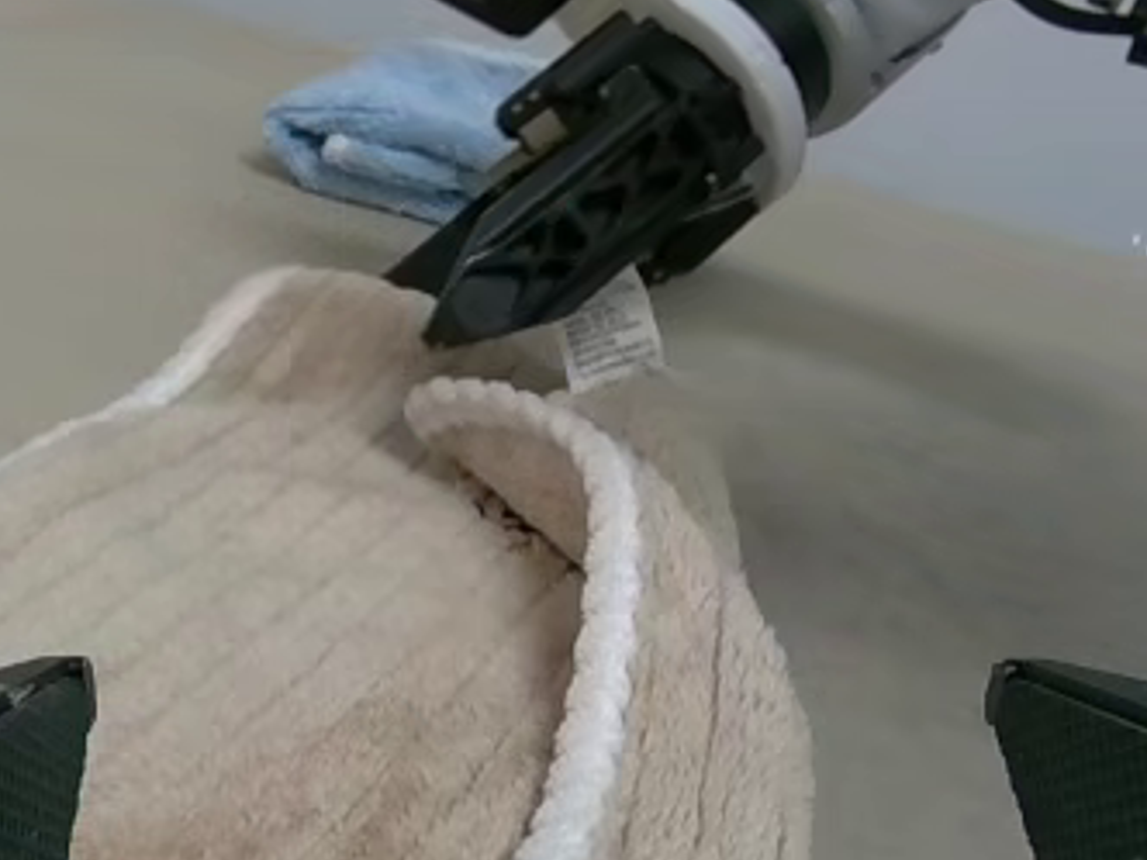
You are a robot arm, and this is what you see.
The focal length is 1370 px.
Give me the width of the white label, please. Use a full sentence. The span of the white label from edge to edge is 2.1 cm.
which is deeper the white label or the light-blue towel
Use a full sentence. Between the light-blue towel and the white label, the one that lies farther from the camera is the light-blue towel.
